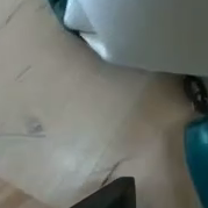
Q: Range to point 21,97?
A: about 10.7cm
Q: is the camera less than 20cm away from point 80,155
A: yes
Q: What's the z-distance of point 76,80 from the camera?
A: about 11.1cm
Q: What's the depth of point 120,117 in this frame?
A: about 11.3cm
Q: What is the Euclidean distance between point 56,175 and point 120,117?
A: about 2.4cm
